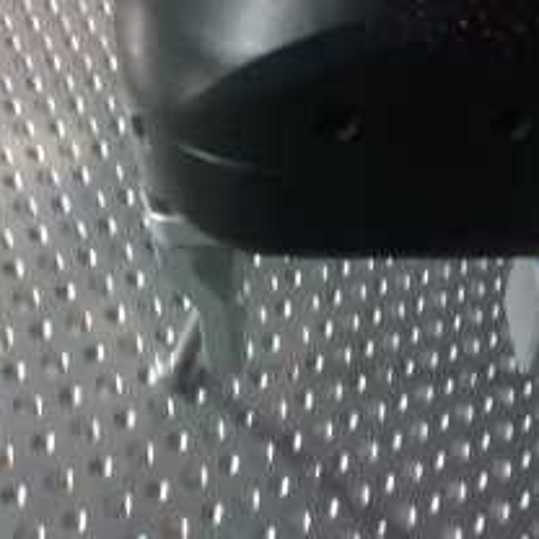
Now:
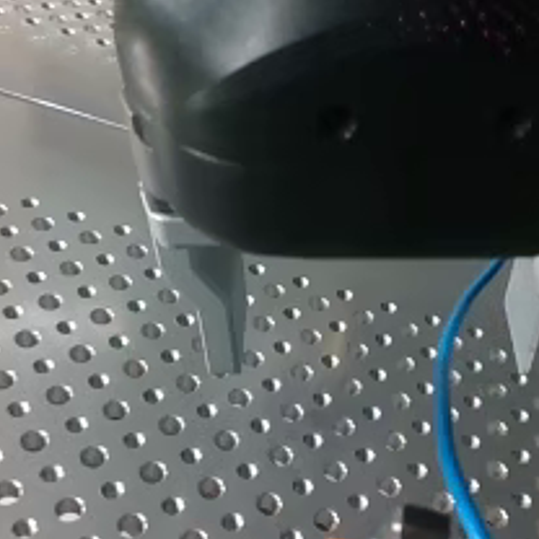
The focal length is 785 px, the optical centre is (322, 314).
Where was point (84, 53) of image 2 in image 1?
out of view
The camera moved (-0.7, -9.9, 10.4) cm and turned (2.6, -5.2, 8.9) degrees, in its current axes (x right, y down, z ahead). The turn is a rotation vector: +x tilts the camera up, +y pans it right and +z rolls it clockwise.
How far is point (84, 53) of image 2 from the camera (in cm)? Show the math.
Same point in image 1: out of view, so can't triangulate
Depth by eye: about 42.3 cm
